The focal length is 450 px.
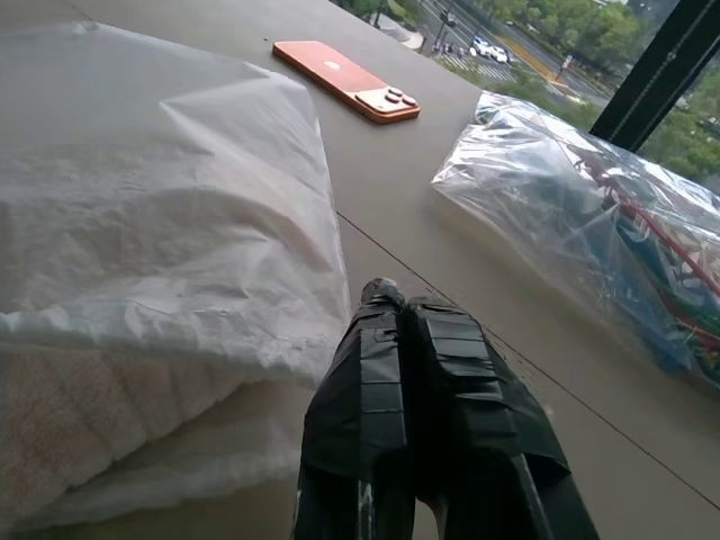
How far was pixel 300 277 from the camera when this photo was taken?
13.3 centimetres

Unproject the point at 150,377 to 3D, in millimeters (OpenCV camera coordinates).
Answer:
(-49, 26, 106)

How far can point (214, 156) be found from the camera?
142 millimetres

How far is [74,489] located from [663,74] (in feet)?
2.418

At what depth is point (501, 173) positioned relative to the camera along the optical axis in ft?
1.000

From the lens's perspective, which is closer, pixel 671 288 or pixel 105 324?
pixel 105 324

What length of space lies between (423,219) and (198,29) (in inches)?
12.64

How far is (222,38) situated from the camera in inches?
17.36

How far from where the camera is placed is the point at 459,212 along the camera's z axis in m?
0.315

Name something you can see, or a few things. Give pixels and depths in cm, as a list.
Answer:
- cream ribbed towel (80, 432): 10.2 cm

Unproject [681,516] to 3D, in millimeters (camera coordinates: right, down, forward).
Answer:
(141, 107, 190)

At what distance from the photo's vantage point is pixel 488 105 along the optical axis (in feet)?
1.297

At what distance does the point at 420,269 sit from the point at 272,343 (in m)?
0.173

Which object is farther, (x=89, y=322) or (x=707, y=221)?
(x=707, y=221)

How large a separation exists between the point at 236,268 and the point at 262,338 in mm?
24

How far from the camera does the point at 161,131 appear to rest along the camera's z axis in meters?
0.144

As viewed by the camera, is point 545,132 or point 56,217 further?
point 545,132

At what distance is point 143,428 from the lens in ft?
0.368
